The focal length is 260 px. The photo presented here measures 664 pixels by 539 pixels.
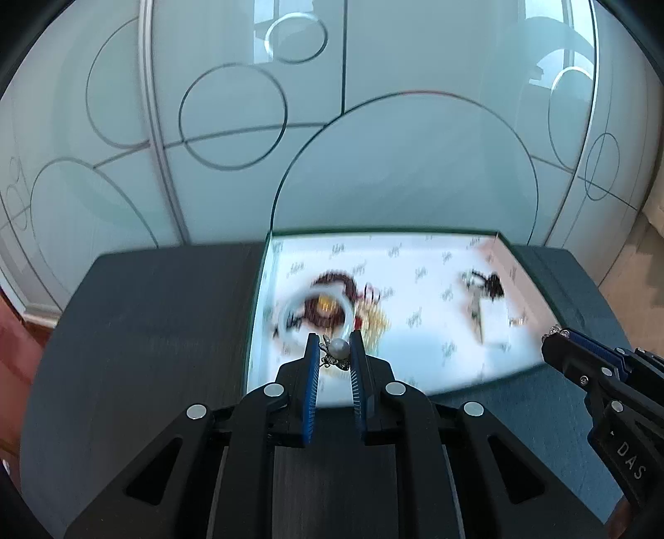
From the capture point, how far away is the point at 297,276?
29.2 centimetres

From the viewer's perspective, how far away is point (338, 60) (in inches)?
8.54

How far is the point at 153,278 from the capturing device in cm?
28.6

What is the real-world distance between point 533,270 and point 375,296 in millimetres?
280

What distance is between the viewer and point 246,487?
1.55 inches

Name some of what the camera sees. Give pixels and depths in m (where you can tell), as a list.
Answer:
- frosted glass wall (415,165)
- dark counter (145,331): 0.224 m

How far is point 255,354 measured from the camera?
0.659ft

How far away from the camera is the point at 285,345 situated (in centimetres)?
22.6

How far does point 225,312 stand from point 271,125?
0.232 m

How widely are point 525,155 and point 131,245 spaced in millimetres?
717

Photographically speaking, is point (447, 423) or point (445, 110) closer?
point (447, 423)

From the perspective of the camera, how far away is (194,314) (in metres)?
0.247

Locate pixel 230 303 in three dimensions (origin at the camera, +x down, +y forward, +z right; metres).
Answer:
(0.029, 0.262, -0.114)

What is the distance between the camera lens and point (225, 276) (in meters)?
0.292

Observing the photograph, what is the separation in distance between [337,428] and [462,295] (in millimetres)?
203

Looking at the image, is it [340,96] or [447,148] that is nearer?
[340,96]

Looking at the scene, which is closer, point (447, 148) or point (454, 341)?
point (454, 341)

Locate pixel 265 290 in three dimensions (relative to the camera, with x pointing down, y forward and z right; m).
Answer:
(0.014, 0.259, -0.072)
